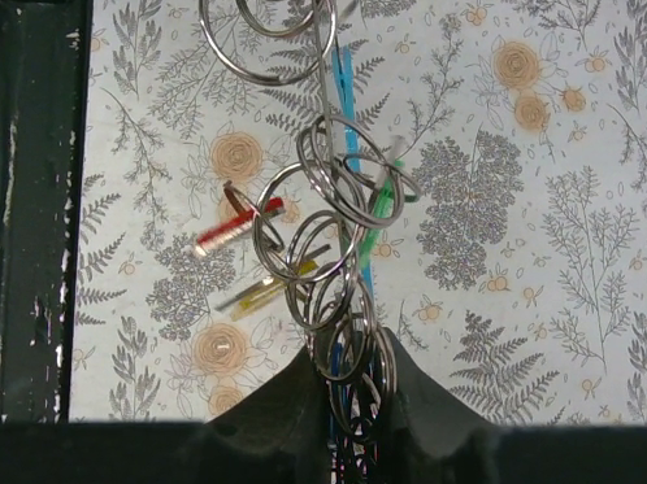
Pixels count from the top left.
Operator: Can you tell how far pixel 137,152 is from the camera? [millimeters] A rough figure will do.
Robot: 400 mm.
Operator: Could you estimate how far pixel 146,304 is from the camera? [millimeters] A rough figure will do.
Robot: 388 mm.
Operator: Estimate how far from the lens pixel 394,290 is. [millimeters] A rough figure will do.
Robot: 393 mm.
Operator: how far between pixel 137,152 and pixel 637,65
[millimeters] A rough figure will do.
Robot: 413 mm.
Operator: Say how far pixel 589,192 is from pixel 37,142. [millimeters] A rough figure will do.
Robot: 433 mm.
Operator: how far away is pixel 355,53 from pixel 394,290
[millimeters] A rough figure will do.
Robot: 190 mm.
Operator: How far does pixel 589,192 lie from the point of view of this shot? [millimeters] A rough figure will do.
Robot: 405 mm.
